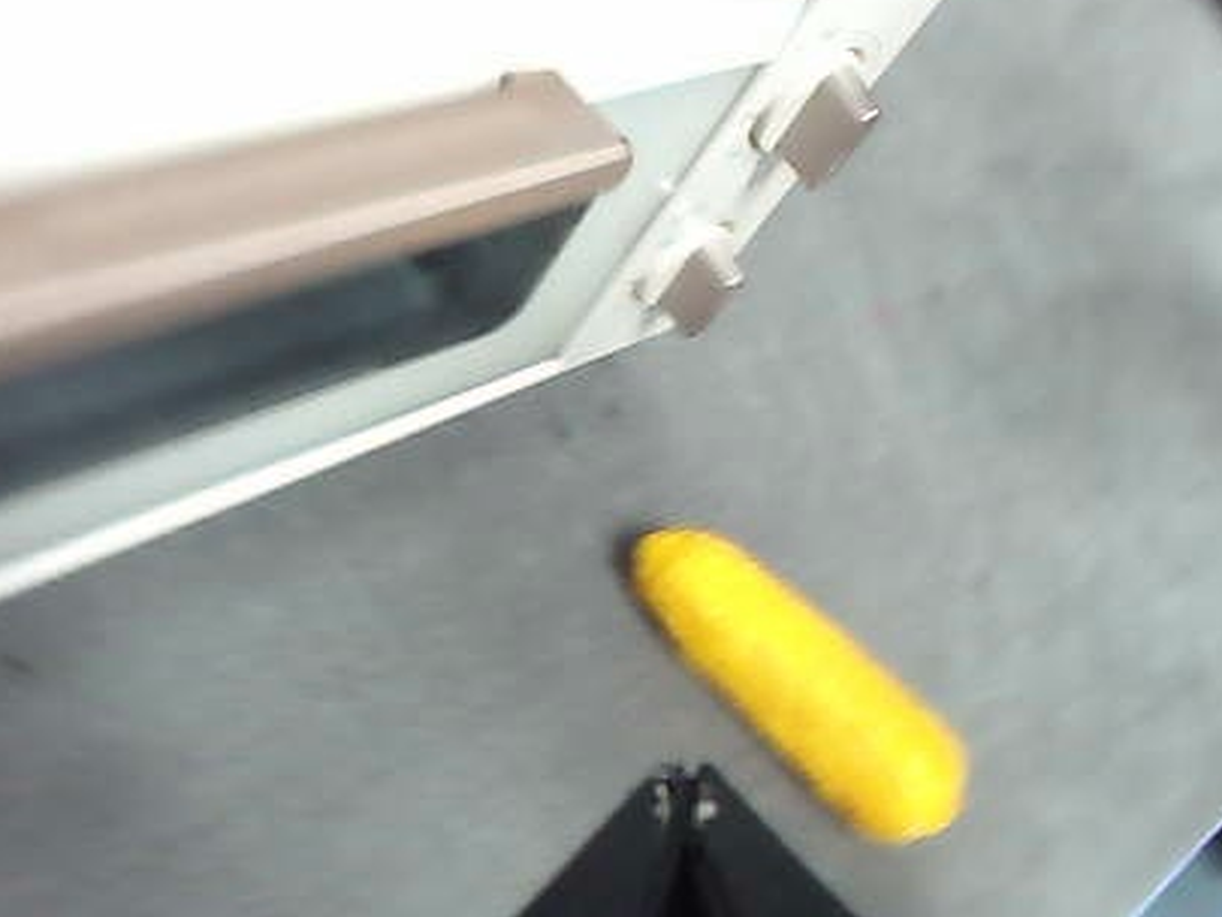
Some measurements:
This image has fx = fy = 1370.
Quick one: is the corn under 8.8 centimetres wide? Reply YES or NO.
YES
Which is further off, the oven handle or the corn?
My answer is the corn.
Estimate the physical length of the corn from the picture.
Roughly 13.9 centimetres at its longest.
